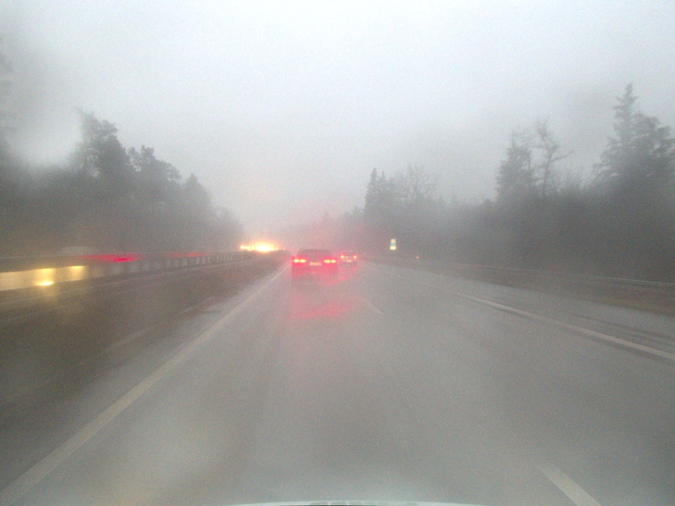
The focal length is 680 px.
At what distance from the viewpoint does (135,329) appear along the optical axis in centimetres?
1149

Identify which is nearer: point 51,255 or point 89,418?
point 89,418

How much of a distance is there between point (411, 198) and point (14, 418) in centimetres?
7440

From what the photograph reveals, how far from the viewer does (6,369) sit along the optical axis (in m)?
6.49

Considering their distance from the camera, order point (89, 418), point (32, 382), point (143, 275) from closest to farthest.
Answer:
point (89, 418)
point (32, 382)
point (143, 275)

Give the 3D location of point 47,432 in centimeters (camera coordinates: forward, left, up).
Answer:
(581, 248, -147)

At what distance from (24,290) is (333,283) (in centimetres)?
1654

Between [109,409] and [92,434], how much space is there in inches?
24.0

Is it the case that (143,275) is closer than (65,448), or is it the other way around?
(65,448)

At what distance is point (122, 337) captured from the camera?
10699 mm

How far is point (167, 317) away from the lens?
1309cm

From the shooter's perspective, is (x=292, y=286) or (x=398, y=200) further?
(x=398, y=200)

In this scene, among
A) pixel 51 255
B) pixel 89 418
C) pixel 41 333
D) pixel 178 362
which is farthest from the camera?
pixel 51 255

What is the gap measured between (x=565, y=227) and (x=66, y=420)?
1312 inches

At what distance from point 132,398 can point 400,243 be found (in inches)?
2890

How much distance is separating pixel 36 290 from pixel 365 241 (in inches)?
2775

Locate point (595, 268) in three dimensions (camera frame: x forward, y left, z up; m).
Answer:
(34.75, -13.11, -0.76)

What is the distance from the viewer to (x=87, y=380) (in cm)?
803

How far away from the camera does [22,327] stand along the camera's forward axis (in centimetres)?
778

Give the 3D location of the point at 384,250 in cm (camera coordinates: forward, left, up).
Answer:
(7976, -551, 26)

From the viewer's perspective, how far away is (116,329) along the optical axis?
10916mm

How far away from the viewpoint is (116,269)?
13.7 meters

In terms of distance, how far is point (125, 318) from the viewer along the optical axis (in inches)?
469
